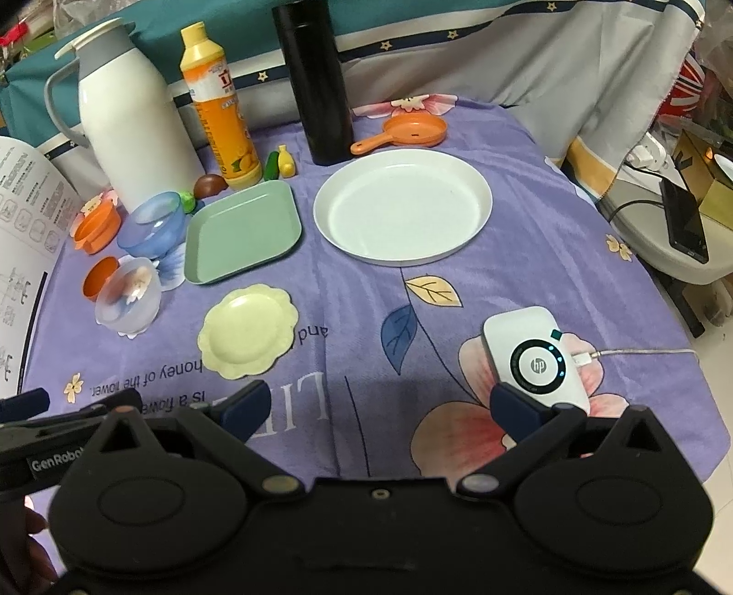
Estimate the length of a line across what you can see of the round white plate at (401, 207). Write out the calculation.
Real size ≈ 18.8 cm
Edges: (313, 211), (492, 203)
Size in pixels = √((492 - 313)² + (211 - 203)²) = 179 px
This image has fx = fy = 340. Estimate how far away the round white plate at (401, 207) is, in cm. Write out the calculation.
Distance = focal length × real size / size in pixels = 340 × 18.8 / 179 = 35.7 cm
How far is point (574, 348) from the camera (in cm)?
23.9
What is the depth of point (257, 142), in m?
0.494
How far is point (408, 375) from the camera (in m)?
0.246
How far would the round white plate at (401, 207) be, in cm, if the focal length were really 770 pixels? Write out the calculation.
Distance = focal length × real size / size in pixels = 770 × 18.8 / 179 = 80.9 cm
